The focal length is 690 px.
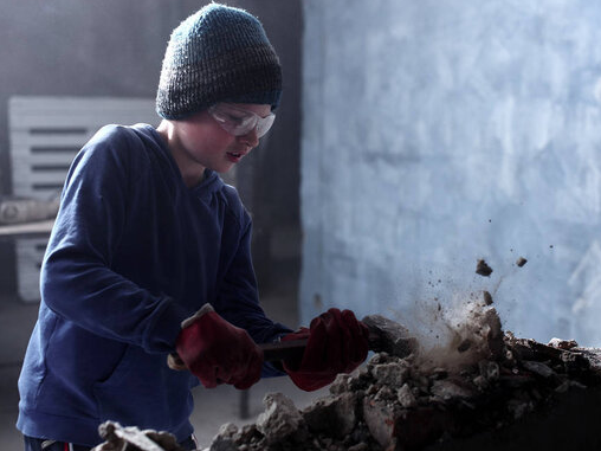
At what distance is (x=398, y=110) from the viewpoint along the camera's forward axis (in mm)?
4237

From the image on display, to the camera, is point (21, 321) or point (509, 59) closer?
point (509, 59)

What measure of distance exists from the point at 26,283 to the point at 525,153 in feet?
17.0

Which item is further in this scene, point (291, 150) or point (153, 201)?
point (291, 150)

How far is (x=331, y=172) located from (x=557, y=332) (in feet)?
7.98

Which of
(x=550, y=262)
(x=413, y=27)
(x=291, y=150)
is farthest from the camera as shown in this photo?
(x=291, y=150)

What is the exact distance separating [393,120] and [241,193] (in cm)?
187

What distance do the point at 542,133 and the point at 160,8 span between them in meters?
4.90

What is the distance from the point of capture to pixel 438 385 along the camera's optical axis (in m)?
1.48

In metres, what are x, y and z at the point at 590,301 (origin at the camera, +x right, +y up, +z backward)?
(1.17, -0.31, -2.75)

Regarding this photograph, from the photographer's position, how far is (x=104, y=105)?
6809 millimetres

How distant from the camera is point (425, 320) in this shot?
166cm

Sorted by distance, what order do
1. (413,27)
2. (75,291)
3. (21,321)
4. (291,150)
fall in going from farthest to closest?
(291,150) > (21,321) > (413,27) > (75,291)

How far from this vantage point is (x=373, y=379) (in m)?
1.55

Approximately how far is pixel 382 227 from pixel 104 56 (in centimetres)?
392

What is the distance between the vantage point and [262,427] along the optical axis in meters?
1.41

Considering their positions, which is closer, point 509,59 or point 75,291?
point 75,291

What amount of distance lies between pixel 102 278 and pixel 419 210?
2.85m

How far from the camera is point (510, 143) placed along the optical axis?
10.5 ft

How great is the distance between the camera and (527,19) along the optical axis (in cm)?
306

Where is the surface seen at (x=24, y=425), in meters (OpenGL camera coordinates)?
(-0.64, -0.46, -1.61)

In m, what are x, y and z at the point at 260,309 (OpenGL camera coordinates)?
(-0.11, -0.23, -1.86)

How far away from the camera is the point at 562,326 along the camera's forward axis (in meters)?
2.92
